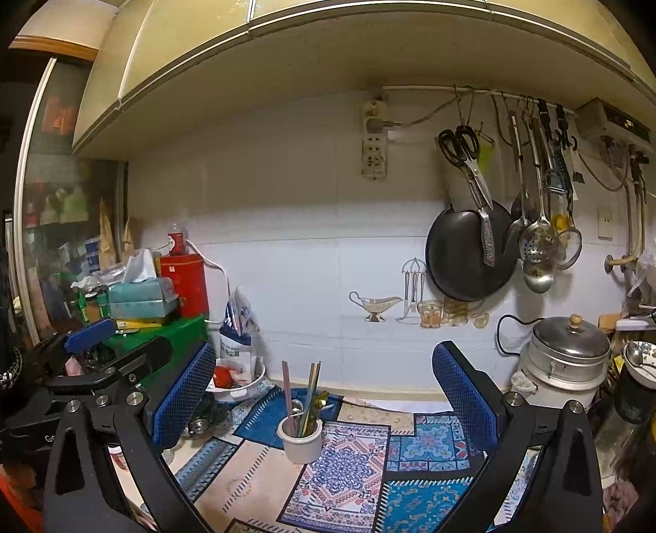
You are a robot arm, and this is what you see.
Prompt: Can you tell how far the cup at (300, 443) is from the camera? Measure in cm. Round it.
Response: Somewhere near 43 centimeters.

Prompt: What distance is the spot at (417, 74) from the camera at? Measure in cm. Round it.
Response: Maybe 43 centimeters.

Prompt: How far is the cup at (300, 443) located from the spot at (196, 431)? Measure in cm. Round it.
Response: Approximately 27 centimeters.

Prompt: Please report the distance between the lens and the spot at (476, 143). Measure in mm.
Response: It's about 430 millimeters away.

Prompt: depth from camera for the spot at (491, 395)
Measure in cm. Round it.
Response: I'd estimate 7 centimeters.

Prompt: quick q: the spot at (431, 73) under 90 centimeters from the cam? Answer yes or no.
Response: Yes.

